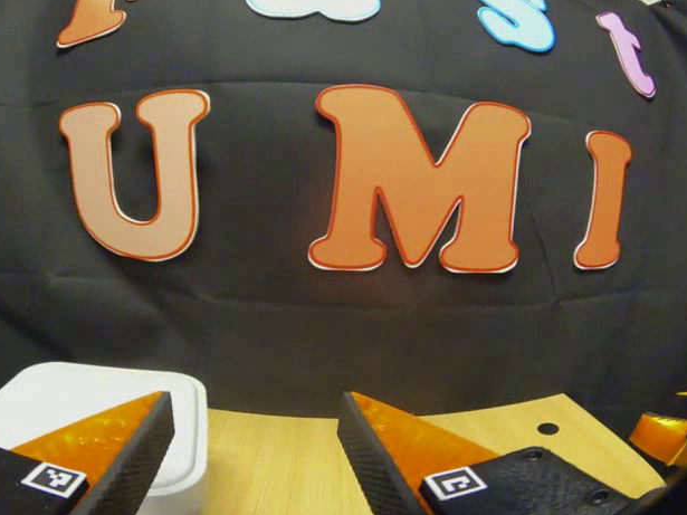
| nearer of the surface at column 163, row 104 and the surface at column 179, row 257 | the surface at column 163, row 104 |
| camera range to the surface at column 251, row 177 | 469mm |
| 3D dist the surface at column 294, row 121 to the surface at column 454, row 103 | 238mm |
